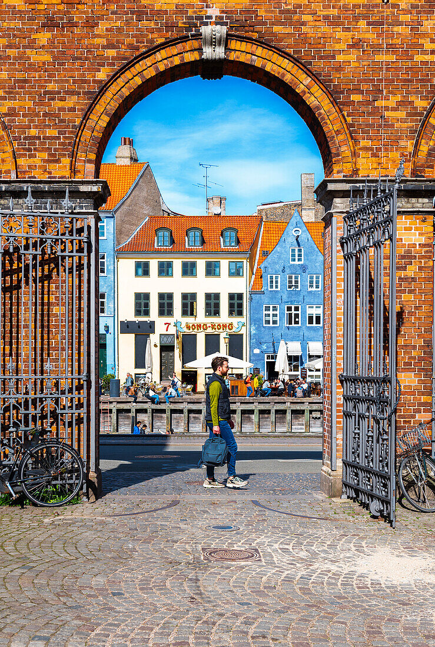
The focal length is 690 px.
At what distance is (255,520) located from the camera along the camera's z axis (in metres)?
7.34

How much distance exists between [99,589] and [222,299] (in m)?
39.5

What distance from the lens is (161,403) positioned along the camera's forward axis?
2527cm

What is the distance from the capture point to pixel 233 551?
6082 millimetres

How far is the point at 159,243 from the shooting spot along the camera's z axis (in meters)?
44.6

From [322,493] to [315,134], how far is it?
4671 mm

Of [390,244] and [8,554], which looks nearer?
[8,554]

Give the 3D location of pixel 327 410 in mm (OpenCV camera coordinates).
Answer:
(1402, 1106, 8828)

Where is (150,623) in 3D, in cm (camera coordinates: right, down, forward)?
(-42, 188, 434)

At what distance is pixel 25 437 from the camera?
8.04 meters

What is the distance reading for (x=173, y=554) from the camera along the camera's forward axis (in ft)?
19.6

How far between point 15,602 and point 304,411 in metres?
19.8

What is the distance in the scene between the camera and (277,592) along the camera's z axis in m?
5.01

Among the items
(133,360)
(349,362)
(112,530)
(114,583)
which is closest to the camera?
(114,583)

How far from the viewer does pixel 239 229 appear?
46.2 metres

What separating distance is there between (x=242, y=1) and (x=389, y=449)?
5.72m

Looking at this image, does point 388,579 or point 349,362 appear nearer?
point 388,579

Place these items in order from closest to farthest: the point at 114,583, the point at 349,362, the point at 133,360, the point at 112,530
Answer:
the point at 114,583 → the point at 112,530 → the point at 349,362 → the point at 133,360

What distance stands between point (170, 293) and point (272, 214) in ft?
62.3

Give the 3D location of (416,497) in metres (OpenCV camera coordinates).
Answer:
(2.40, 2.10, 8.37)

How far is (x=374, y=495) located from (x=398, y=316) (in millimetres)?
2330

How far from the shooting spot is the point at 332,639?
4.13 metres

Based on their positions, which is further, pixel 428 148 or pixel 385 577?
pixel 428 148
